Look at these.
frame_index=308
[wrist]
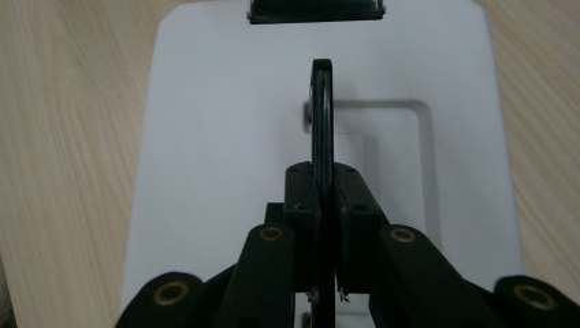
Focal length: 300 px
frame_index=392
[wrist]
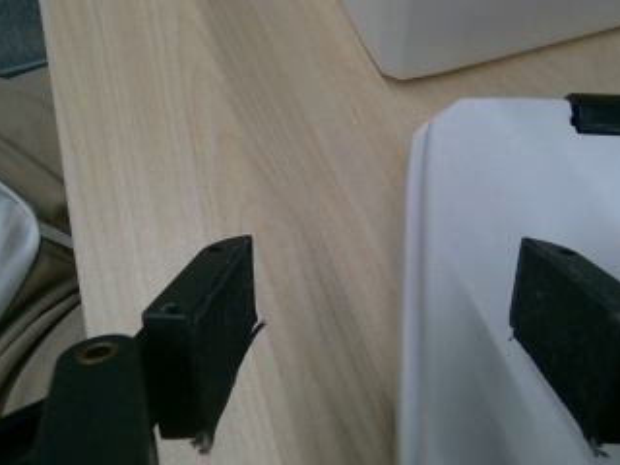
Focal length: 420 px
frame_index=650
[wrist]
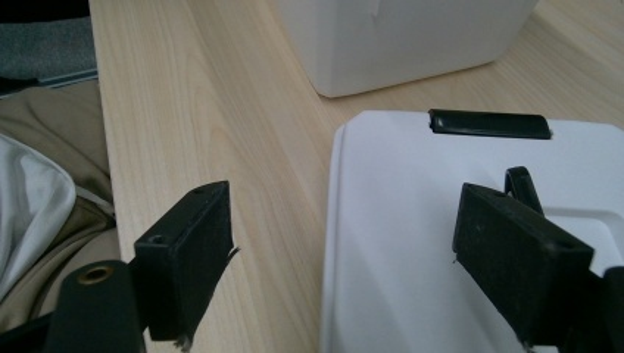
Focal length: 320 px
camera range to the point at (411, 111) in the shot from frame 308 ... 0.144 meters
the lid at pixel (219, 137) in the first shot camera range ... 0.144 meters
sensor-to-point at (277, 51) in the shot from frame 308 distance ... 0.150 meters
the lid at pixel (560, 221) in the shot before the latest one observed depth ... 0.126 meters
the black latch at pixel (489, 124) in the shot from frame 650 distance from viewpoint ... 0.184 meters
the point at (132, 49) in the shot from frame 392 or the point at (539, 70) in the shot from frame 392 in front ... the point at (539, 70) in the shot from frame 392
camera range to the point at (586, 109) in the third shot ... 0.235 meters
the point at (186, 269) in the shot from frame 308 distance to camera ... 0.133 meters
